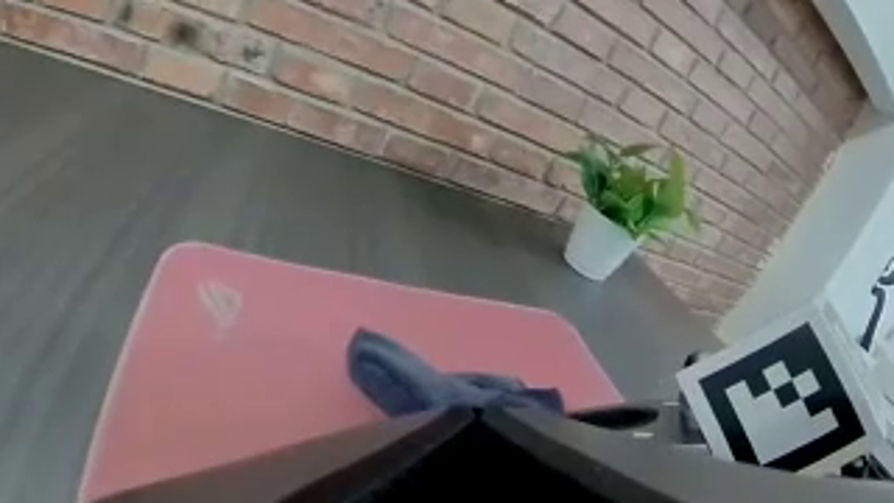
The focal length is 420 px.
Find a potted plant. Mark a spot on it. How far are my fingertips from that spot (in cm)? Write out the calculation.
Where the fingertips would meet: pixel (499, 399), depth ≈ 11.0 cm
Potted plant: pixel (638, 199), depth ≈ 60.4 cm
Ahead = object depth − fingertip depth = 60.4 − 11.0 = 49.4 cm
Right of the fingertips ≈ 24.3 cm
Down from the fingertips ≈ -6.3 cm
Distance = √(ahead² + right² + down²) = √(49.4² + 24.3² + (-6.3)²) = 55.4 cm
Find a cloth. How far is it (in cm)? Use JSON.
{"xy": [395, 378], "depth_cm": 24.5}
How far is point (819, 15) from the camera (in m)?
0.775
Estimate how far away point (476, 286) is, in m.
0.454
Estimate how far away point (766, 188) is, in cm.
98.3
